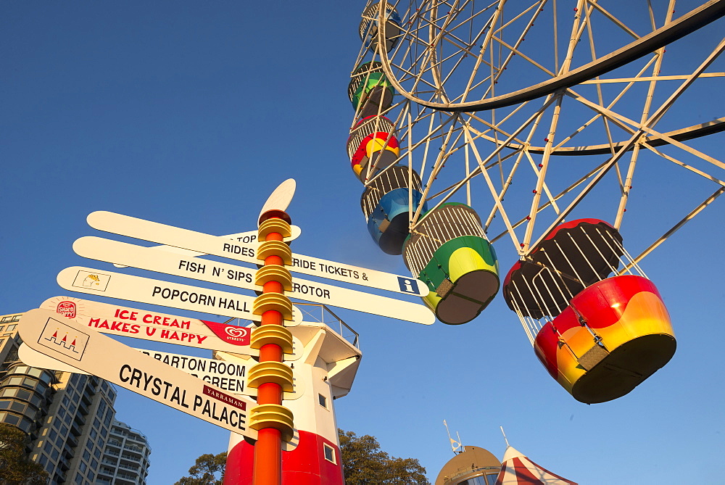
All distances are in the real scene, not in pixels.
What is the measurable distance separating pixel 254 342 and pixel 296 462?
1279 centimetres

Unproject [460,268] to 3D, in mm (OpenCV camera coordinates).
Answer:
(2755, 737, 15727)

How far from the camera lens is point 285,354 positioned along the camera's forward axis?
19.4 feet

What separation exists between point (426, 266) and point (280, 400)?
39.7 ft

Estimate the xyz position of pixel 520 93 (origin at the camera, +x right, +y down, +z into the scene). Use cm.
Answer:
(341, -321, 1203)

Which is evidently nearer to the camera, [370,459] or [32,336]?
[32,336]

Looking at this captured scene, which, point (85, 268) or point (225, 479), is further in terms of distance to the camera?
point (225, 479)

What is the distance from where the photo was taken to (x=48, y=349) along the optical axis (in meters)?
4.64

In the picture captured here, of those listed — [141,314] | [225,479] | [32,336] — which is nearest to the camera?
[32,336]

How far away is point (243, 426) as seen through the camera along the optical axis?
5301 mm

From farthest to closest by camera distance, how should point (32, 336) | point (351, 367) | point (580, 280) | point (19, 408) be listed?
1. point (19, 408)
2. point (351, 367)
3. point (580, 280)
4. point (32, 336)

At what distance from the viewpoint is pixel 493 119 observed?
19.6 m

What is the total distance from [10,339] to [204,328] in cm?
8281

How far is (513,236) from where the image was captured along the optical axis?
13789 mm

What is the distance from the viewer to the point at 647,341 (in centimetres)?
1130

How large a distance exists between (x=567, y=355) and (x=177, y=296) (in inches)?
363

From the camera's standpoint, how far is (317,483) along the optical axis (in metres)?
17.2

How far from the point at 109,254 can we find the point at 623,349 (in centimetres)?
987

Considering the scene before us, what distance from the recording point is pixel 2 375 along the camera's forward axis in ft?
232

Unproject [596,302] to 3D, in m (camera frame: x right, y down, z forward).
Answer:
(5.07, 1.30, 12.07)

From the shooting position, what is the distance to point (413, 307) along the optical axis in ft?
24.3

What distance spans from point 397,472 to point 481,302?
21.7 meters

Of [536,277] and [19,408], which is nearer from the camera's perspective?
[536,277]
